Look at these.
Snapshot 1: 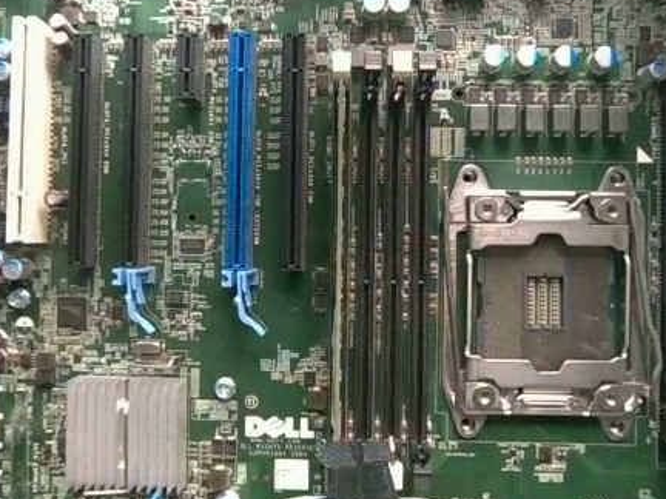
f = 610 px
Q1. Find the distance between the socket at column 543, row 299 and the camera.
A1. Depth: 9.1 inches.

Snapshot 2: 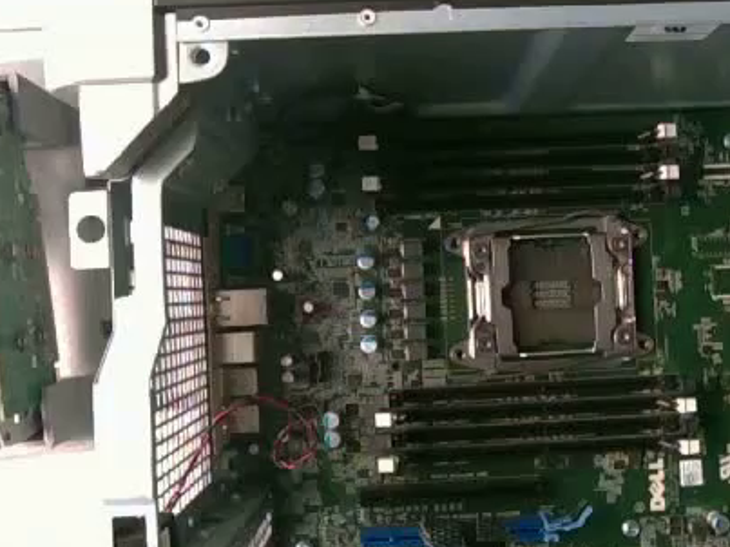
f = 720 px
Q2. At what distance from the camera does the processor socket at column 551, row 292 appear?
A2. About 13.9 inches.

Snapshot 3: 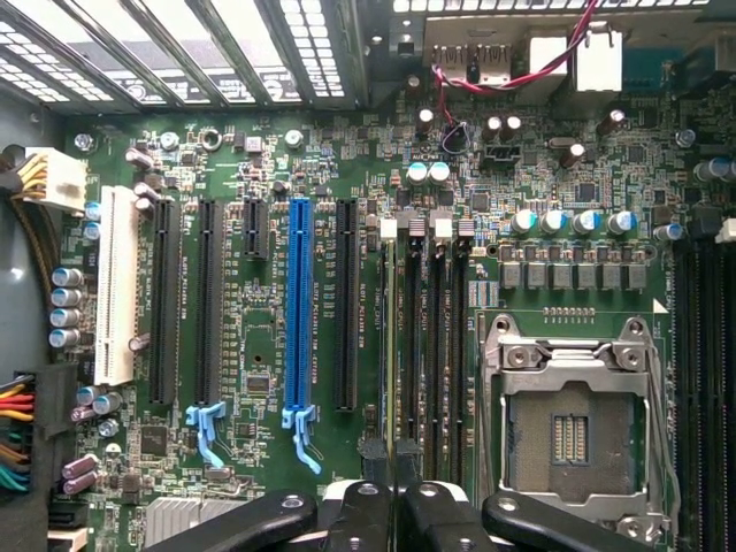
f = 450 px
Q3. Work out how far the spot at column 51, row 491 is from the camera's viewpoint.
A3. 7.8 inches, roughly.

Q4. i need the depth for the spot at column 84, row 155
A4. Approximately 8.3 inches.

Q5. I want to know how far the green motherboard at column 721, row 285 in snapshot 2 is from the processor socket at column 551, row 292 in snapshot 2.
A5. About 3.5 inches.

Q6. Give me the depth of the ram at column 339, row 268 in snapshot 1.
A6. About 9.1 inches.

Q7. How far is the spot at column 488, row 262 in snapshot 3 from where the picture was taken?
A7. About 7.8 inches from the camera.

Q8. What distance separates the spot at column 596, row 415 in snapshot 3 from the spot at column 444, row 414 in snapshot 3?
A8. Best guess: 2.5 inches.

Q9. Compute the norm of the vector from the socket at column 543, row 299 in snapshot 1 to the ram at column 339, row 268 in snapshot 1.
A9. Roughly 3.1 inches.

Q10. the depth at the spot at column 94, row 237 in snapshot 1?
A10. The camera is 9.2 inches from the spot at column 94, row 237 in snapshot 1.

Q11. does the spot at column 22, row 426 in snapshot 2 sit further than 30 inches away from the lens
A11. No.

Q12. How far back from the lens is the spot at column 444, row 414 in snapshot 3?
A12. The depth is 7.6 inches.

